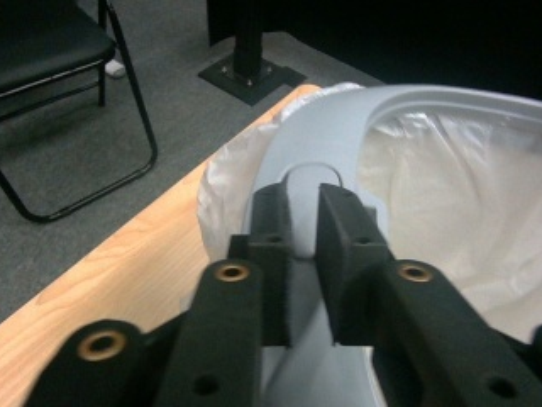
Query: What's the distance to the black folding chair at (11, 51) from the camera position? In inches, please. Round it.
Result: Approx. 33 in.
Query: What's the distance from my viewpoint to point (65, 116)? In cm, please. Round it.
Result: Approx. 136 cm.
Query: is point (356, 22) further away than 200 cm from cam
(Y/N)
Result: N.
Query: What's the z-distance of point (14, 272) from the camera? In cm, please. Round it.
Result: Approx. 98 cm.
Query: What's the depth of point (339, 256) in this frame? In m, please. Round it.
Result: Approx. 0.08 m.
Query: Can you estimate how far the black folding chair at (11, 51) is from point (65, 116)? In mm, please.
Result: Approx. 540 mm.
